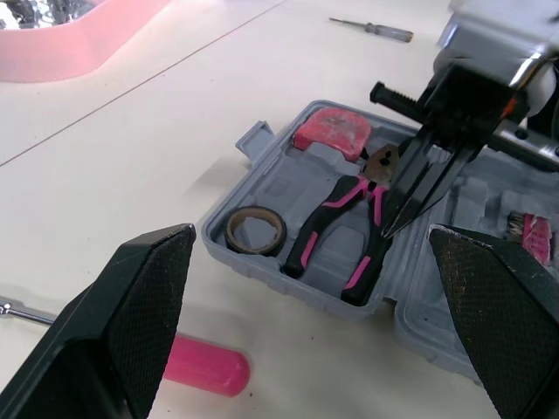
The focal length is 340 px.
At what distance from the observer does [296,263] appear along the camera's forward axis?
0.22 m

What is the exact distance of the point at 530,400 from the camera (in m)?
0.06

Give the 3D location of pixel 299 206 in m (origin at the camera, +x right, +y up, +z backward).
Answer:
(0.014, 0.001, -0.257)

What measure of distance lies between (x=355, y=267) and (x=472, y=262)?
14.7 centimetres

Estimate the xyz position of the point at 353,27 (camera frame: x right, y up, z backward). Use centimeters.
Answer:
(11.3, 27.7, -52.6)

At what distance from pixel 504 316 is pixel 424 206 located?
0.14m

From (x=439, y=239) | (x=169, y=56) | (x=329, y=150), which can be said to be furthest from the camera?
(x=169, y=56)

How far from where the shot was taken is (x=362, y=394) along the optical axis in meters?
0.18

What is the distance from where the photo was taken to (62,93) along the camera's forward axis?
370 millimetres

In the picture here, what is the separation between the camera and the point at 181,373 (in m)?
0.17

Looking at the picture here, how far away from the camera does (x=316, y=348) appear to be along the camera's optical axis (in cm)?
19.5

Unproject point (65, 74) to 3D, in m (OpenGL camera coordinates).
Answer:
(-0.242, 0.151, -0.387)

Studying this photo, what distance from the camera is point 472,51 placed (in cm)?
13.9

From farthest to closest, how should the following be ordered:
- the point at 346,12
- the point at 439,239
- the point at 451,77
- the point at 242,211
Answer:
1. the point at 346,12
2. the point at 242,211
3. the point at 451,77
4. the point at 439,239

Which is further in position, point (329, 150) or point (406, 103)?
point (329, 150)

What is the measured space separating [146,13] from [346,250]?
472mm

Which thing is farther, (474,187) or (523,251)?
(474,187)

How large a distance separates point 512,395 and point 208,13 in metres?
0.60

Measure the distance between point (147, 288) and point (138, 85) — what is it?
378 mm

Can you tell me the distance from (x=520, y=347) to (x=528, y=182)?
27.5 centimetres

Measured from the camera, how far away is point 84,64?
39.3 cm

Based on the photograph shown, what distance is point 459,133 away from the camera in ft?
0.62

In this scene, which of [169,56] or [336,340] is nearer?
[336,340]
